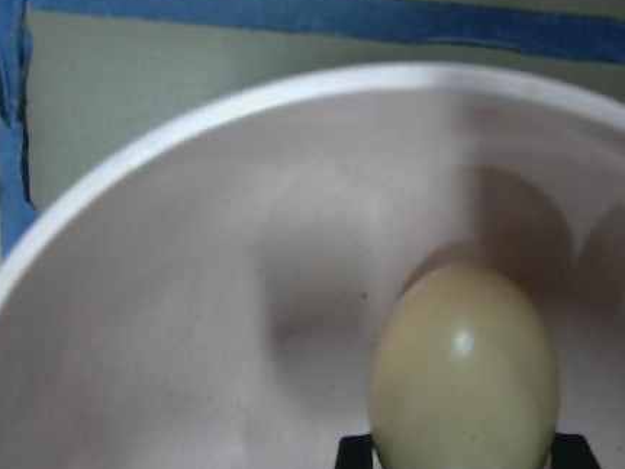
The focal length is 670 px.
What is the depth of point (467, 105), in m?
0.099
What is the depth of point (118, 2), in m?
0.150
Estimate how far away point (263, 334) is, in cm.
16.1
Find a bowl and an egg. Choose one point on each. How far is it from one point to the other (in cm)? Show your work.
Bowl: pixel (158, 379), depth ≈ 14.9 cm
Egg: pixel (464, 392), depth ≈ 13.8 cm
Gap in the image plane ≈ 6.7 cm
Depth gap = 14.9 − 13.8 = 1.1 cm
Total distance = √(gap in the image plane² + depth gap²) = √(6.7² + 1.1²) = 6.8 cm
